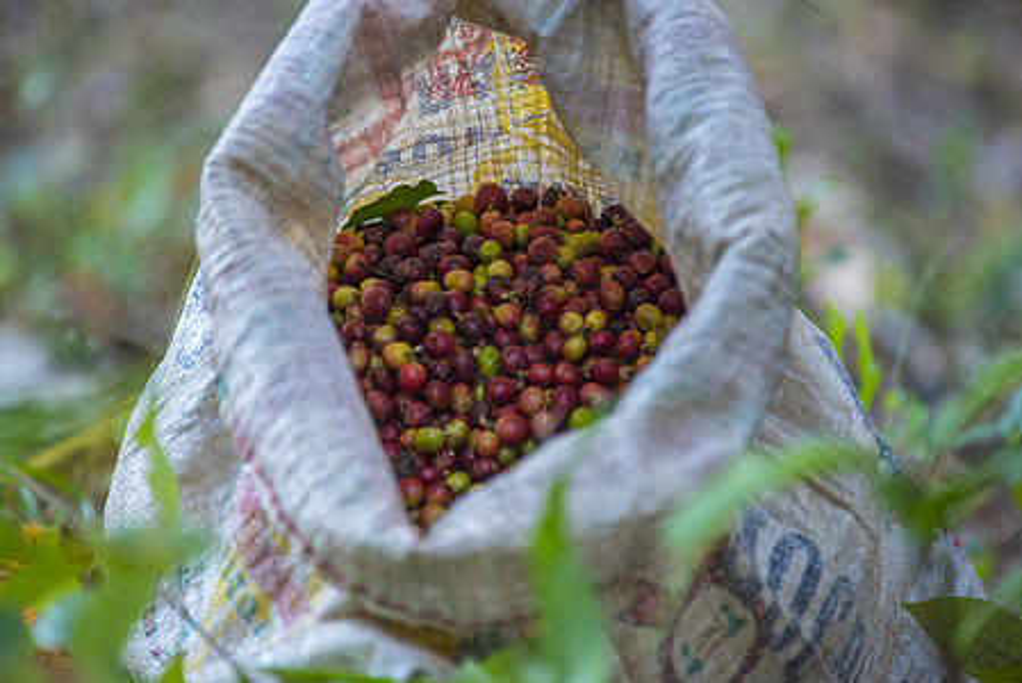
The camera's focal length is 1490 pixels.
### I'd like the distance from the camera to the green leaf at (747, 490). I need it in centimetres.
52.9

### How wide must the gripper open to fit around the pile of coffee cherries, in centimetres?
17.0

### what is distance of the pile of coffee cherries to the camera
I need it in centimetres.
78.0

